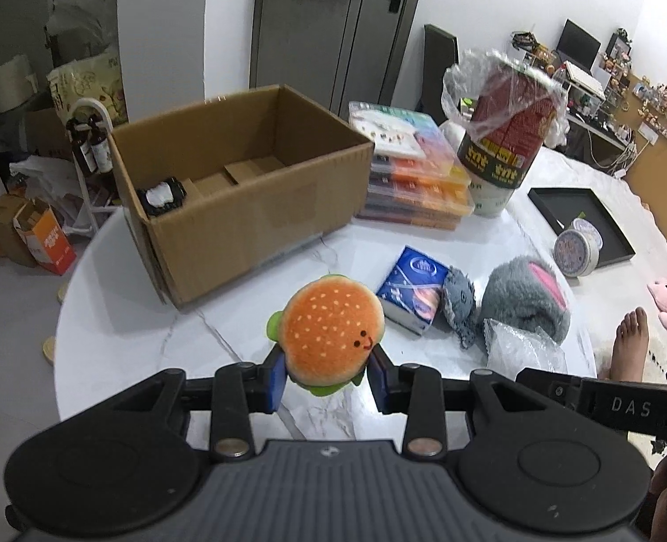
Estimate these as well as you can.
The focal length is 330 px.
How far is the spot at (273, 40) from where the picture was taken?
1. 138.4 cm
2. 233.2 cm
1
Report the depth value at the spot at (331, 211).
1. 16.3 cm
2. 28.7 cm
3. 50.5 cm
2
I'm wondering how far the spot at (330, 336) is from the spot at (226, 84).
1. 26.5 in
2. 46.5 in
2
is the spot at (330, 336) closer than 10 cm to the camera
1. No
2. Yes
1
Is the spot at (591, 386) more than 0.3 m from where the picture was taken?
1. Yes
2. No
2
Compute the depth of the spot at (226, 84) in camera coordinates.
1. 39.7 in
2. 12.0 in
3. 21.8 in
1
